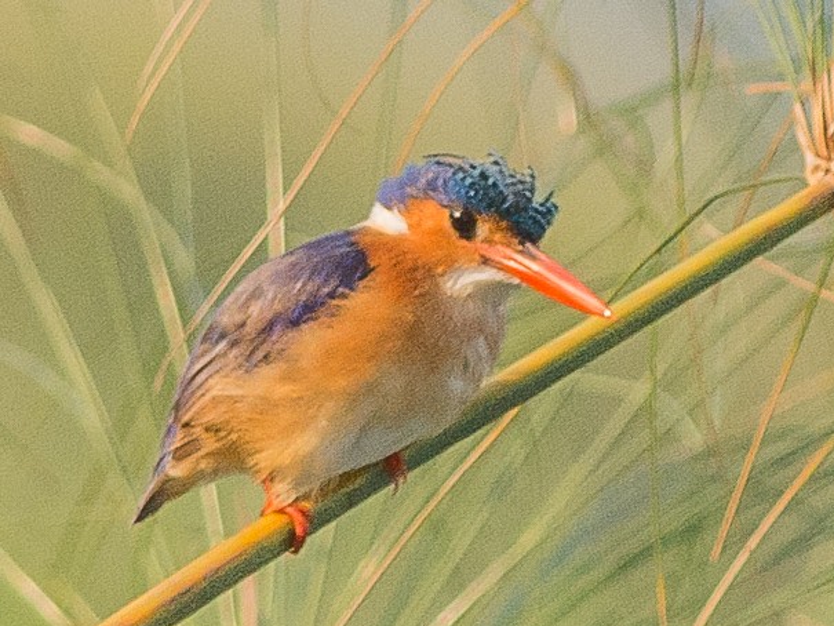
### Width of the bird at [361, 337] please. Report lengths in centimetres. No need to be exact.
4

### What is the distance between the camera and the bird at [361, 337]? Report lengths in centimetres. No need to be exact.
35

